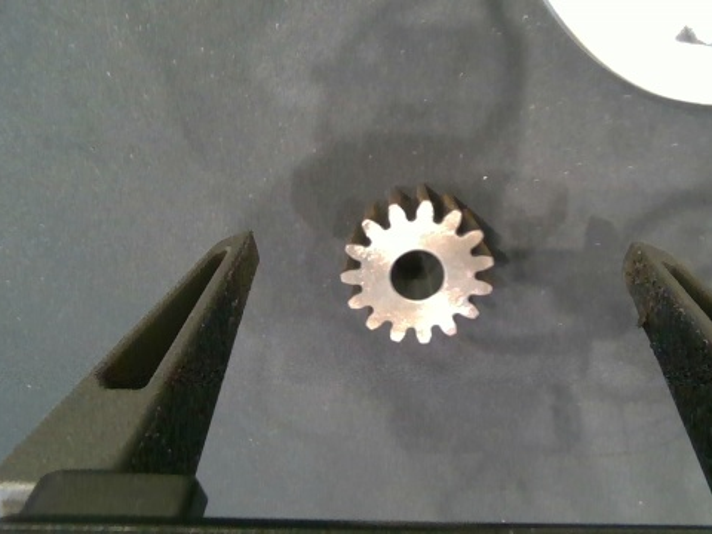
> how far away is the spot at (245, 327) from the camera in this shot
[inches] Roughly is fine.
7 in
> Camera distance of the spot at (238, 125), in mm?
145 mm
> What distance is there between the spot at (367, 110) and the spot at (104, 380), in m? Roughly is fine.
0.10 m
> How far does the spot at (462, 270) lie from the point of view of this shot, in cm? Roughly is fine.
13 cm
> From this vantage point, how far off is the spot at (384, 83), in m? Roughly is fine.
0.14 m
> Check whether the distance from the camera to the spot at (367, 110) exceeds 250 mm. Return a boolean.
false
